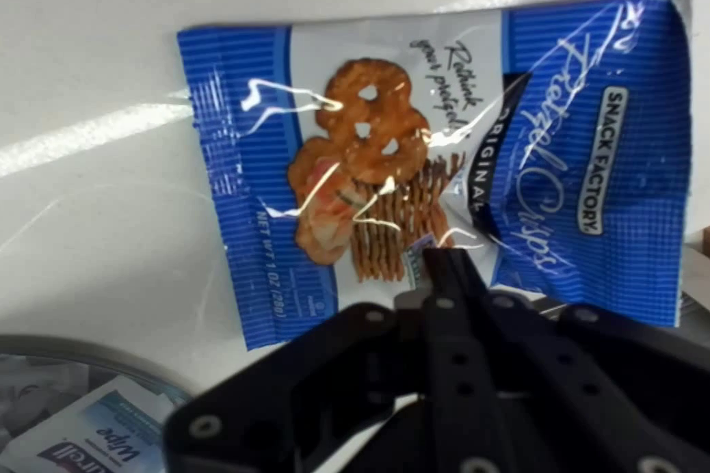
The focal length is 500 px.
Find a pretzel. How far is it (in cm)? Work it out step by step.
Position in the image: (386, 111)
Endpoints: (342, 66), (411, 177)
Size in pixels = sqrt((411 - 342)^2 + (177 - 66)^2) = 131 px
True size ≈ 4.7 cm
Distance from the camera = focal length * true size / size in pixels = 500 * 4.7 / 131 = 17.9 cm
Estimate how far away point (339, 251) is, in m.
0.201
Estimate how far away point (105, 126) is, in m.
0.183
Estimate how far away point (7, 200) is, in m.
0.189
